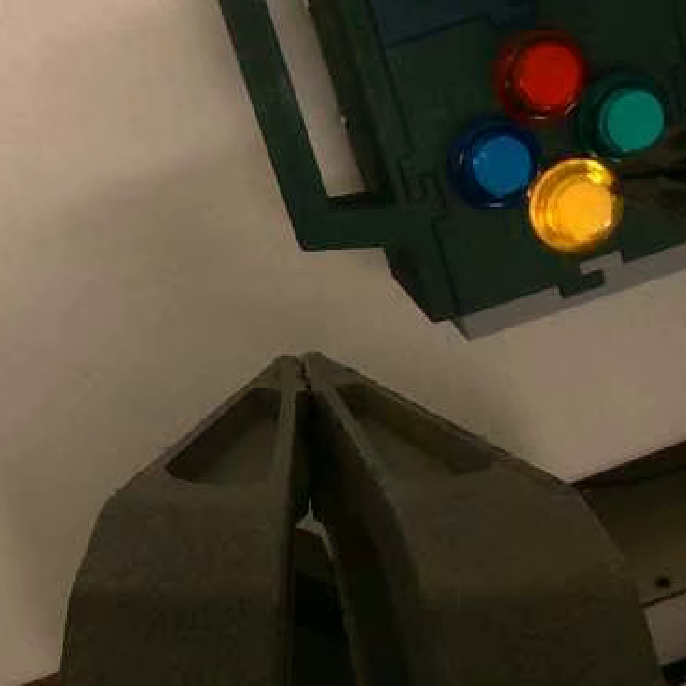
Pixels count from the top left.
Width of the red button at (539, 62) please.
28mm

Looking at the yellow button at (573, 191), how wide is it?
30mm

How far does the camera sit from the red button at (539, 62)?
266mm

Give me the range from the camera to the teal button at (632, 109).
271mm

